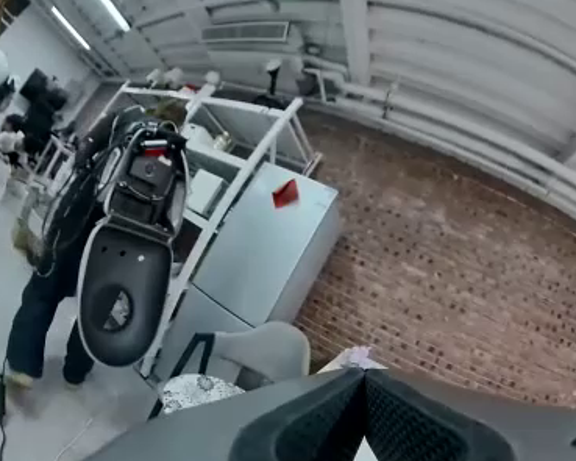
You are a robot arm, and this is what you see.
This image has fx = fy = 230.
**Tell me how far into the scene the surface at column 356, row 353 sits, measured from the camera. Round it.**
92 cm

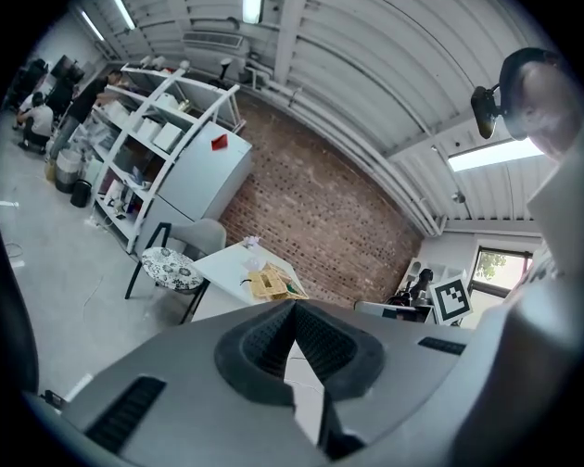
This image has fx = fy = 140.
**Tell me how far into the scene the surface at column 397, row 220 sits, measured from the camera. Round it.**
220 cm

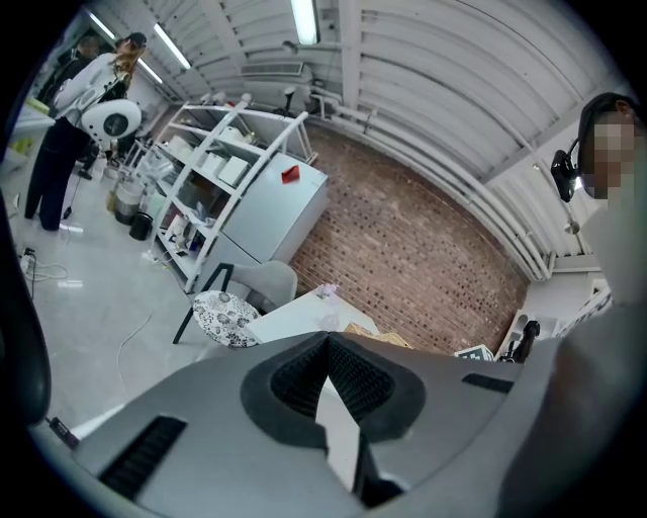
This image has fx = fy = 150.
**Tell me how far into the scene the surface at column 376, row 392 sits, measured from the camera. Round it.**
6 cm

